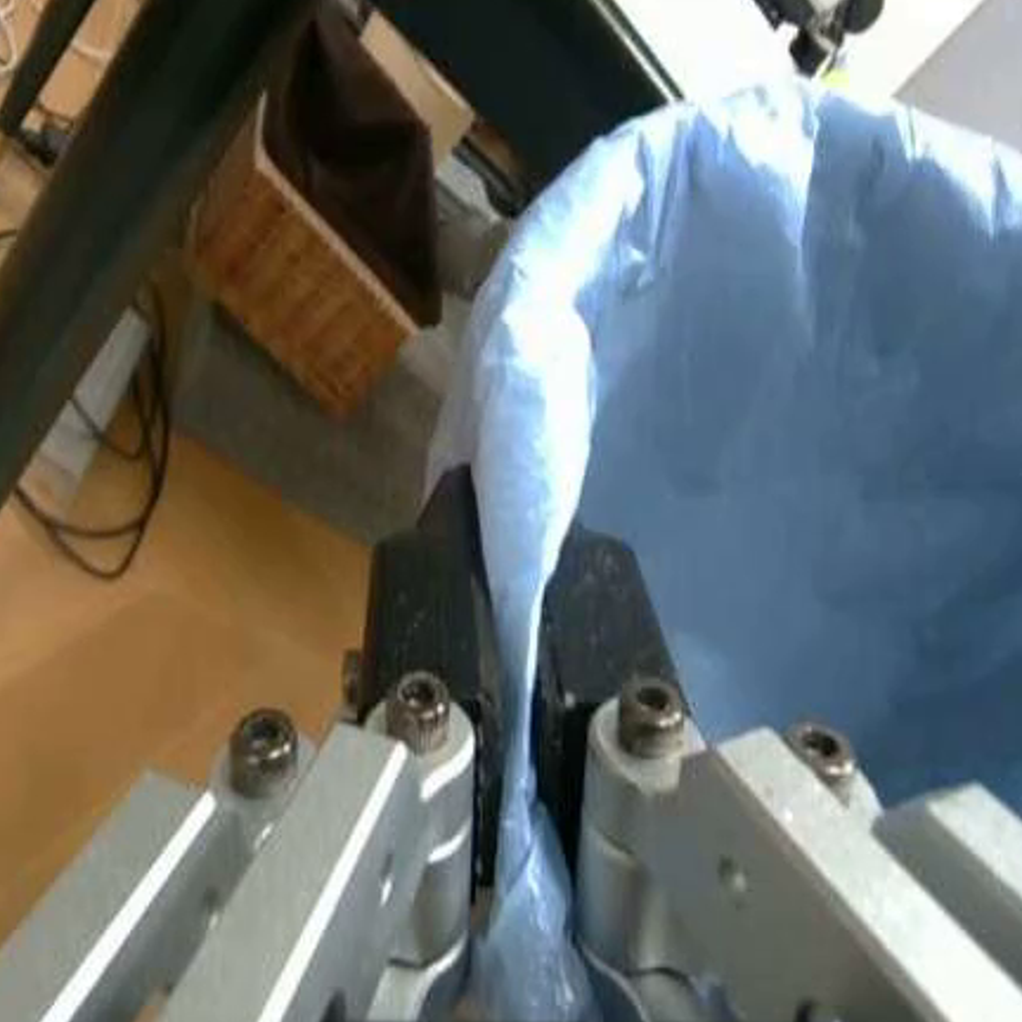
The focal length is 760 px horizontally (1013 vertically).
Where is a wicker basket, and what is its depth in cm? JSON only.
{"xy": [273, 263], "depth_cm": 102.8}
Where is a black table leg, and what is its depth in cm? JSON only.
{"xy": [225, 5], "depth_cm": 24.8}
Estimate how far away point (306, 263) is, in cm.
102.7
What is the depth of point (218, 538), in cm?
106.3
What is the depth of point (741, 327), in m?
0.172
